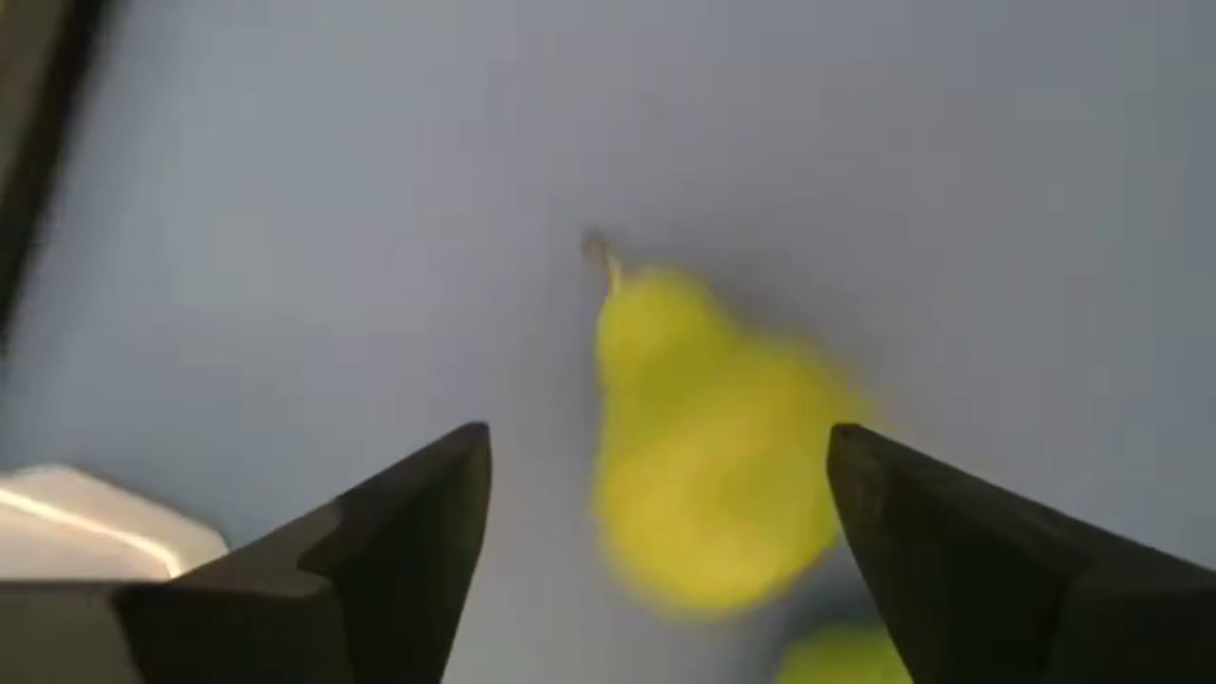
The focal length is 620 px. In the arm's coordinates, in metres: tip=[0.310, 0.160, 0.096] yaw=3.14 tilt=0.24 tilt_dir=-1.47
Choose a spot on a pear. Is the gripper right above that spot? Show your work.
Pear: pixel (703, 447)
Spot straight below the gripper: (660, 410)
Offset right in the image ≈ 0.010 m
Offset up in the image ≈ -0.007 m
Image right, in the arm's axes = (cos(yaw), sin(yaw)) = (cos(3.14), sin(3.14)) = (-1.000, 0.002)
Image up, in the arm's axes = (-sin(yaw), cos(yaw)) = (-0.002, -1.000)
Move = offset right · image right + offset up · image up = 0.010 · (-1.000, 0.002) + (-0.007) · (-0.002, -1.000) = (-0.010, 0.007) m
Goal = tip + move = (0.310, 0.160) + (-0.010, 0.007) = (0.300, 0.167) m
Distance to move = √((-0.010)² + 0.007²) = 0.012 m
Lined up (within 0.02 m)? 0.012 < 0.02, so yes
